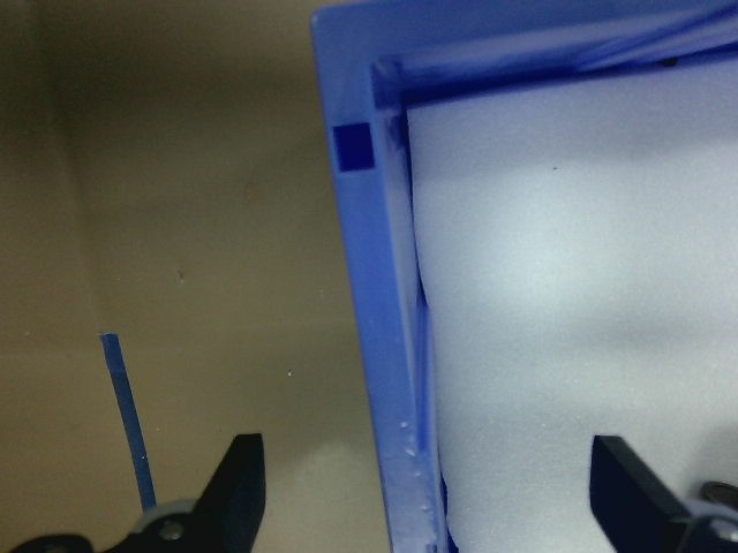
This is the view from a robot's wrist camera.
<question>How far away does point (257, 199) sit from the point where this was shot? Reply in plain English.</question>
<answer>Maybe 264 mm.</answer>
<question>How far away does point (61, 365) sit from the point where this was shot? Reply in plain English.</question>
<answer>Maybe 300 mm.</answer>
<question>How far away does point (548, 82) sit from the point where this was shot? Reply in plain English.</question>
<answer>Maybe 230 mm.</answer>
